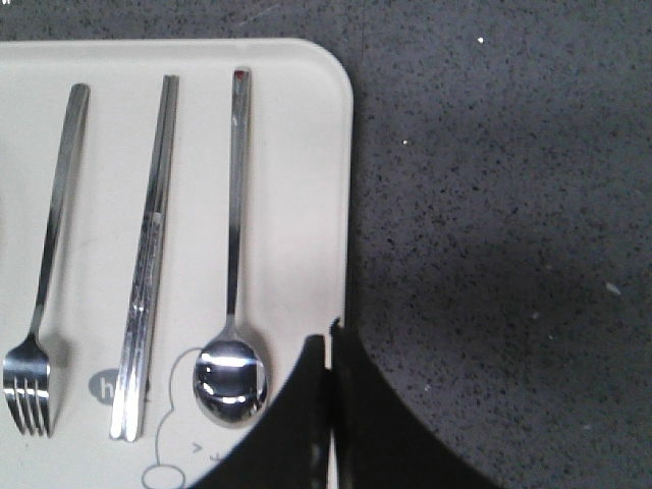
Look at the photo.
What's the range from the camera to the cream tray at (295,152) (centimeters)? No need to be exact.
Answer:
26 cm
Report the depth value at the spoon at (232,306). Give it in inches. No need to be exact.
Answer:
10 in
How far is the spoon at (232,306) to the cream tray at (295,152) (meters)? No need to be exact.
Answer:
0.09 m
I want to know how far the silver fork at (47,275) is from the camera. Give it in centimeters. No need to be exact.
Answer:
26 cm
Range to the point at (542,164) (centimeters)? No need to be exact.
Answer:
25 cm
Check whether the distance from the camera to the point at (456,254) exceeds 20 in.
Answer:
no
